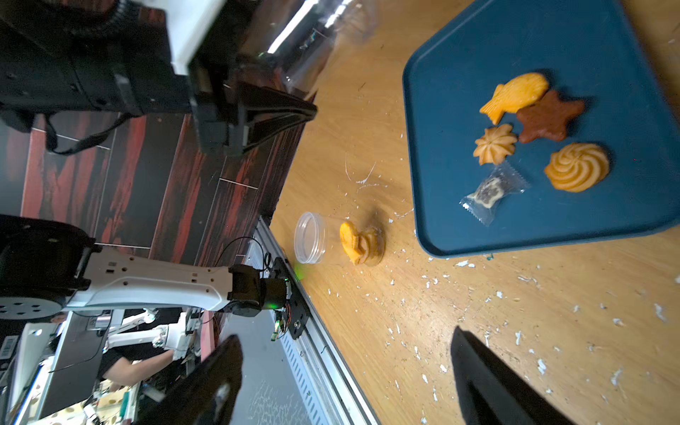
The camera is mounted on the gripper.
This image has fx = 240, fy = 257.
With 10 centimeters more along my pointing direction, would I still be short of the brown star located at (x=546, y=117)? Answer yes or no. Yes.
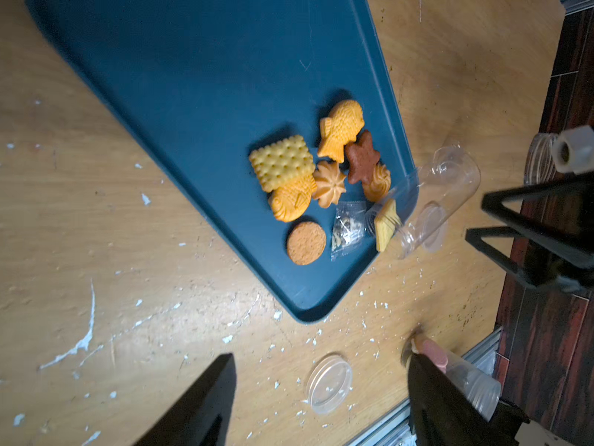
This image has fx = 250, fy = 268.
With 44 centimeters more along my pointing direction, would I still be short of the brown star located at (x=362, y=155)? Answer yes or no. No.
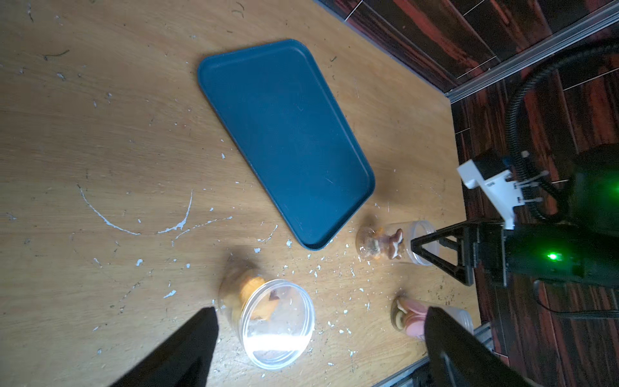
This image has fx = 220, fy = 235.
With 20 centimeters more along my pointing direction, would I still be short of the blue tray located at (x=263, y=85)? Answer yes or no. Yes.
